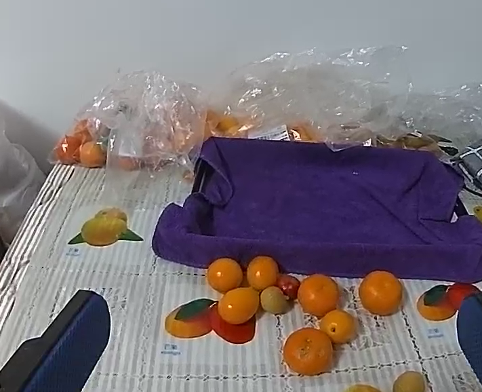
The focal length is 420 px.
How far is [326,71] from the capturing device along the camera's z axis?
23.29 inches

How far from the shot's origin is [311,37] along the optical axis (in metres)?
0.605

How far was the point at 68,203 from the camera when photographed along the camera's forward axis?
1.659 ft

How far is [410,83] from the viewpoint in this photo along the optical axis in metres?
0.558

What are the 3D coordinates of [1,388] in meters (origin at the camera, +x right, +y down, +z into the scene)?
(-0.051, 0.040, 0.069)

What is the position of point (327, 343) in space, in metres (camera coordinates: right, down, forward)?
(0.069, 0.122, 0.324)

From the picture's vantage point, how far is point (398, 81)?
564mm

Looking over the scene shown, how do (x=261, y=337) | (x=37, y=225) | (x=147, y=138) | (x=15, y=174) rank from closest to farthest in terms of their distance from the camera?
(x=261, y=337)
(x=37, y=225)
(x=147, y=138)
(x=15, y=174)

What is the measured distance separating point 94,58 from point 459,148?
626mm

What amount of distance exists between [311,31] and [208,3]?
164mm

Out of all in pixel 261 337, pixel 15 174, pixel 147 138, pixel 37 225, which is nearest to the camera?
pixel 261 337

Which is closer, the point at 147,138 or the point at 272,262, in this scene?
the point at 272,262

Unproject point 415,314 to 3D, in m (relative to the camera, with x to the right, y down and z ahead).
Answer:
(0.169, 0.119, 0.374)

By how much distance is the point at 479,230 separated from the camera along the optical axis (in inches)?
16.43

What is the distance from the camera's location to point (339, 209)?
50.5 centimetres

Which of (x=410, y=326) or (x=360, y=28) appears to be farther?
(x=360, y=28)

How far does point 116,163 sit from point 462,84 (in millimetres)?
587

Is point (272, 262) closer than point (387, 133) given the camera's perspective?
Yes

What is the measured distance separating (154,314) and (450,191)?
386 mm

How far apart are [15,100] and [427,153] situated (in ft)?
2.251

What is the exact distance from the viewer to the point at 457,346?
339 millimetres

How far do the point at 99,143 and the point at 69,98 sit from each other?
165mm

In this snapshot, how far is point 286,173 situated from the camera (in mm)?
564
